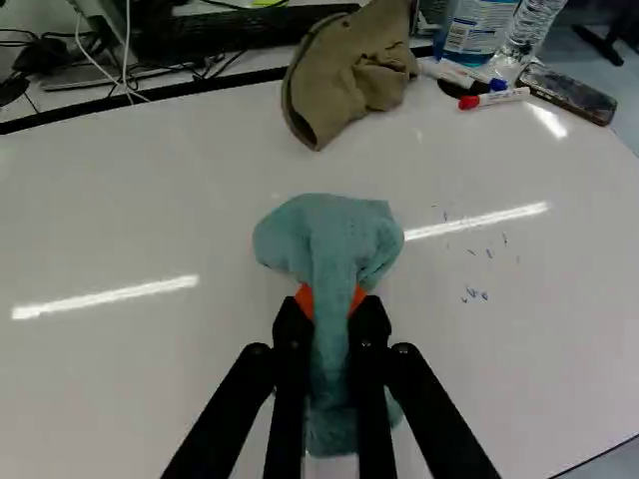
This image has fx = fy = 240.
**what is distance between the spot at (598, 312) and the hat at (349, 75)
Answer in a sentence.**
The Euclidean distance from the spot at (598, 312) to the hat at (349, 75) measures 43.7 centimetres.

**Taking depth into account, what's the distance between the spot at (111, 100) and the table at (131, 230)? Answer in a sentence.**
The 3D distance between the spot at (111, 100) and the table at (131, 230) comes to 29.6 centimetres.

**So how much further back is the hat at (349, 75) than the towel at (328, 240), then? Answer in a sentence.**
From the camera, the hat at (349, 75) is more distant than the towel at (328, 240) by 21.9 centimetres.

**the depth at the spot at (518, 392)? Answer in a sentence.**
From where the picture was taken, the spot at (518, 392) is about 21.9 centimetres away.

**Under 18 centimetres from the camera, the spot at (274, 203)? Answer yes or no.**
No

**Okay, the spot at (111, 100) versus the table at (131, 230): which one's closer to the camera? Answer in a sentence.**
Of the spot at (111, 100) and the table at (131, 230), the one in front from the camera's view is the table at (131, 230).

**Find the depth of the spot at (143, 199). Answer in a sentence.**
The distance between the lens and the spot at (143, 199) is 31.2 centimetres.

